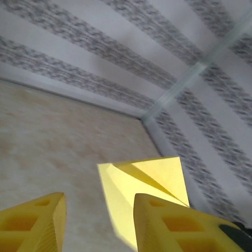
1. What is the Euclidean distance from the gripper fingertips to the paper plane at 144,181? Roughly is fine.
14 centimeters.
